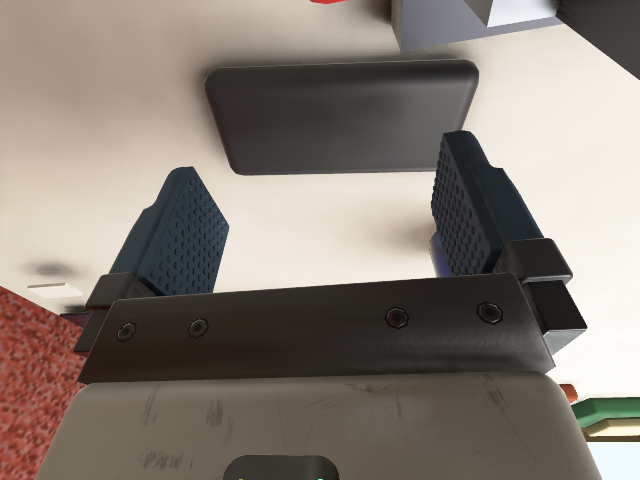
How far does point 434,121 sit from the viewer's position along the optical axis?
5.96 inches

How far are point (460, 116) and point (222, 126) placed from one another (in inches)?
4.68

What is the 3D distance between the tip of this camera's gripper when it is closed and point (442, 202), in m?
0.050

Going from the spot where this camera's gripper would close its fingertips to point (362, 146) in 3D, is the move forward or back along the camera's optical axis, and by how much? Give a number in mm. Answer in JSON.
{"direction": "forward", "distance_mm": 34}

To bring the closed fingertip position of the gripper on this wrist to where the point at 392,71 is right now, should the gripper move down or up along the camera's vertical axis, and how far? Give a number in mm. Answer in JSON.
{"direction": "up", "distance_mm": 53}

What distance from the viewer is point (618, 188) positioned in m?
0.208

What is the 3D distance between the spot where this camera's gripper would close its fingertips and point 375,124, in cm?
5.1

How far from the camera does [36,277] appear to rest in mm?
313

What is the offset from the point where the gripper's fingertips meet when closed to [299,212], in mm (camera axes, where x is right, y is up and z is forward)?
(-15, -2, 101)

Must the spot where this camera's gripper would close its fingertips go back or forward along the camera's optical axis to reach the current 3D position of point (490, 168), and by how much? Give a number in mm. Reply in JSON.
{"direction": "back", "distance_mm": 37}

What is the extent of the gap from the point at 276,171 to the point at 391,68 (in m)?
0.080

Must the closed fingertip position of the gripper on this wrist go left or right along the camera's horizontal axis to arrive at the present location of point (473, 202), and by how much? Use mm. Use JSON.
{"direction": "right", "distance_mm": 44}

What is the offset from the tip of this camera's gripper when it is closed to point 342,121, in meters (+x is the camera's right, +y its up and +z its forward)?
(0.012, 0.036, 0.023)

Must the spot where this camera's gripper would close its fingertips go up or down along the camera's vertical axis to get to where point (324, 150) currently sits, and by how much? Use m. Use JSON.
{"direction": "up", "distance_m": 0.026}

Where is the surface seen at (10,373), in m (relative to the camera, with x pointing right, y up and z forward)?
(-0.387, -0.167, 0.382)

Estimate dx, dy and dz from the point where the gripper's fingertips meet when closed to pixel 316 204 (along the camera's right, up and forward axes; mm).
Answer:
(-2, 3, 94)

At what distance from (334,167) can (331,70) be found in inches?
2.00

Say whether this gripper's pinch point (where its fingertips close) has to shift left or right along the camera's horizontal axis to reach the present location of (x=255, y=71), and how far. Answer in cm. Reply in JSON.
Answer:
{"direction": "left", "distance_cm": 2.9}

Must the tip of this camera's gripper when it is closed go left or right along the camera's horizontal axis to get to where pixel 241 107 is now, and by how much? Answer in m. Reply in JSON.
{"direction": "left", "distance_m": 0.037}

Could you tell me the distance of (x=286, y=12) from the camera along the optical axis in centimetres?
13.2
